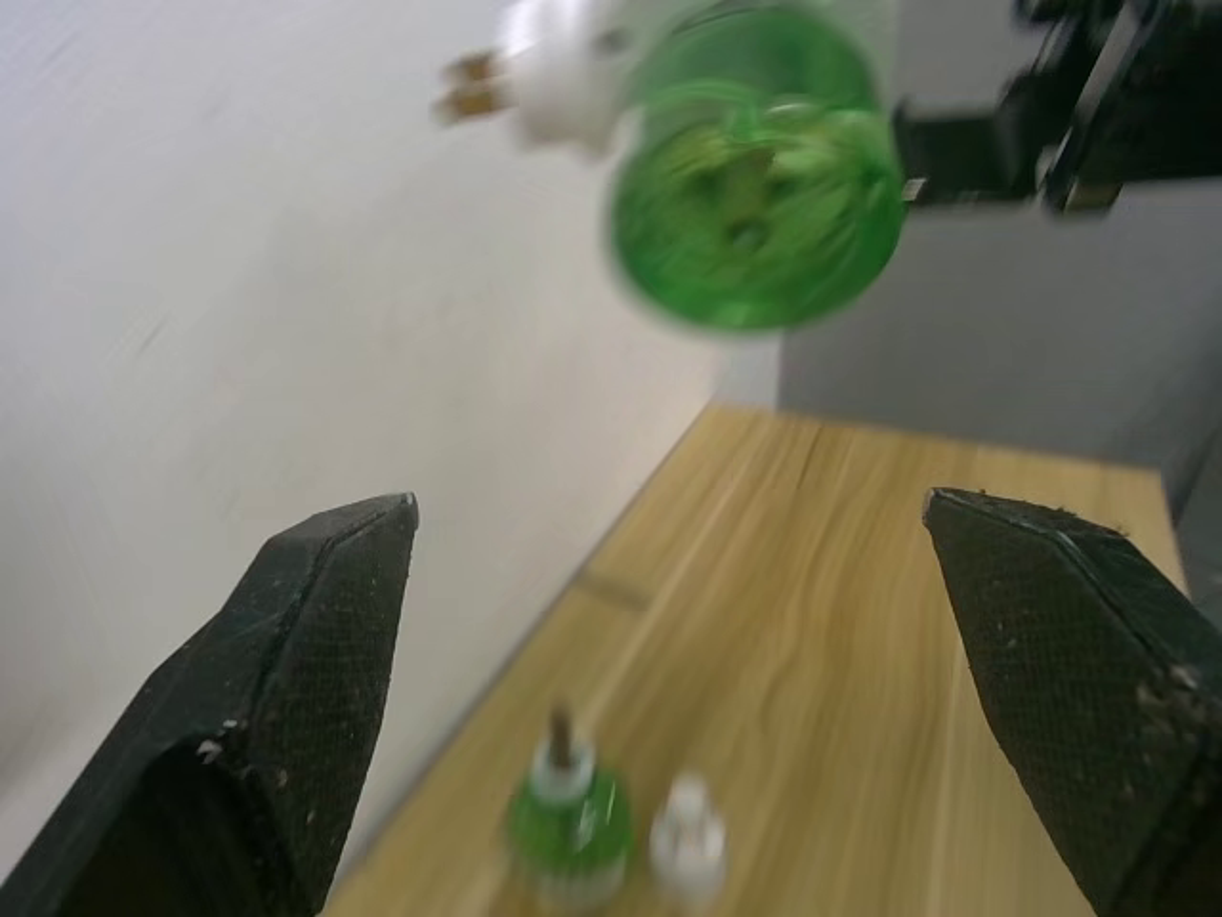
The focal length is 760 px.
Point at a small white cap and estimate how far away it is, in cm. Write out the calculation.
Pixel: (686, 837)
Edge pixels: (650, 838), (726, 838)
Apparent size = 726 - 650 = 76 px
True size: about 2.9 cm
Depth = focal length * true size / apparent size = 760 * 2.9 / 76 = 29.0 cm
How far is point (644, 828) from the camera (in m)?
0.298
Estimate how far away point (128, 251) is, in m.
0.172
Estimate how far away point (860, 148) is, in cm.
10.7
